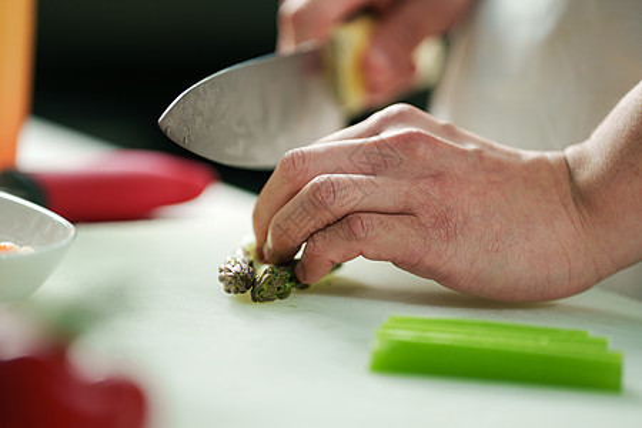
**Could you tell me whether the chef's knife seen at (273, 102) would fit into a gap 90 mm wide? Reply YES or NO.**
YES

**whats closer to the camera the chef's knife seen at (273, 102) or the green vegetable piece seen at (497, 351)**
green vegetable piece

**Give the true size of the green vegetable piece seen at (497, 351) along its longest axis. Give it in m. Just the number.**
0.084

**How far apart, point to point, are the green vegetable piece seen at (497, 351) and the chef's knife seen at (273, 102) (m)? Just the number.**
0.247

